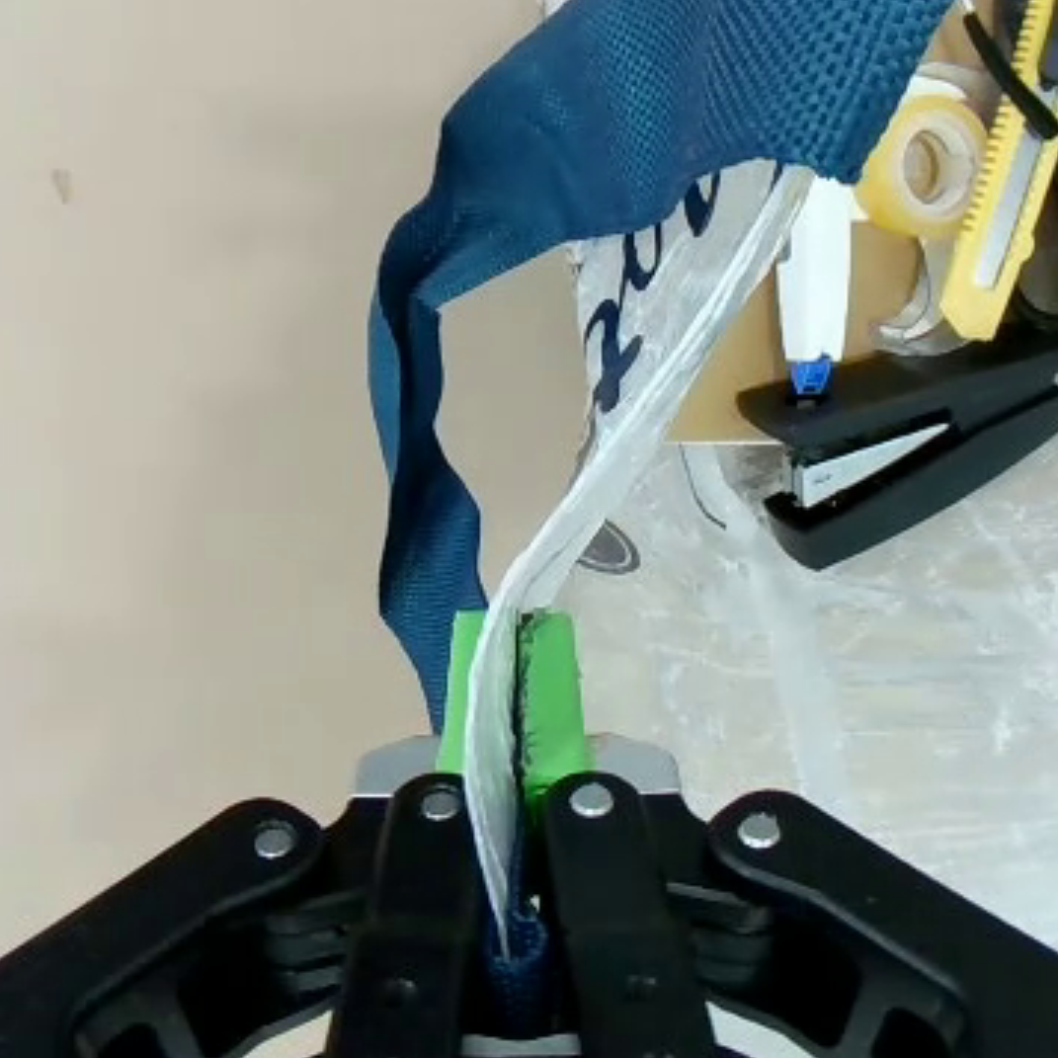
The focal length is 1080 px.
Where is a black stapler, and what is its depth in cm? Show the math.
Pixel: (908, 431)
Opposite edges: (902, 357), (944, 508)
Apparent size = √((944 − 902)² + (508 − 357)²) = 157 px
Real size ≈ 5.0 cm
Distance from the camera = focal length × real size / apparent size = 1080 × 5.0 / 157 = 34.4 cm
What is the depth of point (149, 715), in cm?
40.2
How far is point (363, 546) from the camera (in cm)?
38.4
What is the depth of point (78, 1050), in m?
0.075
